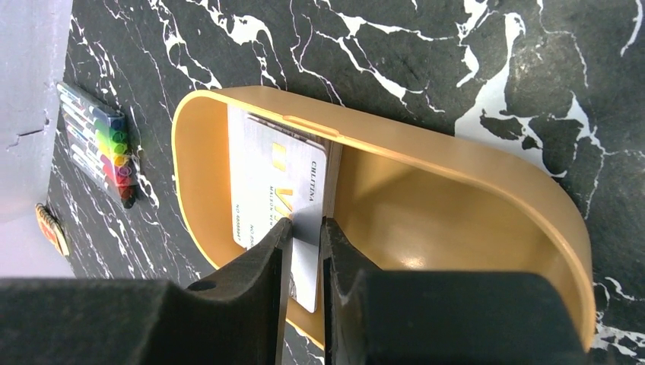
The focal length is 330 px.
Identify whichever of the credit card seen at <271, 179> and pixel <44, 62> lies farther from the camera.
A: the credit card seen at <271, 179> B: pixel <44, 62>
Answer:
B
Checking: how far is pixel <453, 67> from my camera right now?
A: 431mm B: 228mm C: 814mm D: 121mm
Answer:
D
Is the distance from the camera to pixel <201, 284> smaller than the distance from the camera to pixel <423, 336>?
A: No B: Yes
Answer:
A
farther from camera: pixel <627, 103> than pixel <409, 96>?
A: No B: Yes
Answer:
A
